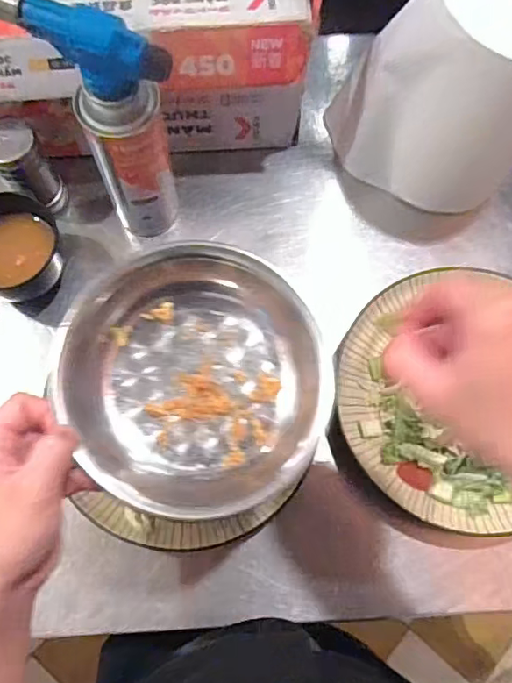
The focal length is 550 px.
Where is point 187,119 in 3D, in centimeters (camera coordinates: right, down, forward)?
(-6.9, -22.0, 56.2)

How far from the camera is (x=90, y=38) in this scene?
1.237ft

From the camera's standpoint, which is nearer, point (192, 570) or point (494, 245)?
point (192, 570)

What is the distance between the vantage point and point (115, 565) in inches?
18.66

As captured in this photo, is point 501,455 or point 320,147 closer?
point 501,455

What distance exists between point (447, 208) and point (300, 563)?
0.390 metres

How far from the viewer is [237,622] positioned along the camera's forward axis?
46.9 centimetres

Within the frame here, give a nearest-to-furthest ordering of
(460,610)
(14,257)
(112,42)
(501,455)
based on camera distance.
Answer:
(501,455), (112,42), (460,610), (14,257)

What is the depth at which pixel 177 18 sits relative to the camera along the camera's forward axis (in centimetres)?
46.5

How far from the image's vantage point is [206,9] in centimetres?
47.1

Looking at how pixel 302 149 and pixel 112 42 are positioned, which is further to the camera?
pixel 302 149

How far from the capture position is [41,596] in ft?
1.485

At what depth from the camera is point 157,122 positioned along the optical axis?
1.516 ft

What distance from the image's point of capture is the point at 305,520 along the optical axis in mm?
494

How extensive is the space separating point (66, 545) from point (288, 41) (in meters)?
0.469

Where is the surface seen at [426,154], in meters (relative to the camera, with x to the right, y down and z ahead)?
(0.165, -0.180, 0.553)

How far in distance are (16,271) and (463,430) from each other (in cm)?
42.1

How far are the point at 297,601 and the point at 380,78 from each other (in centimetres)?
47.4

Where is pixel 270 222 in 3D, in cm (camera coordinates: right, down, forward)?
(1.5, -12.3, 58.1)

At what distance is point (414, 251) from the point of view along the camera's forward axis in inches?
22.81

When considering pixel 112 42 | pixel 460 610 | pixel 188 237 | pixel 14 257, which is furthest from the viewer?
pixel 188 237

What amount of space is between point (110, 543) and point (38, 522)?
19.7 cm

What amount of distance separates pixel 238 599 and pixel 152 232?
369 mm
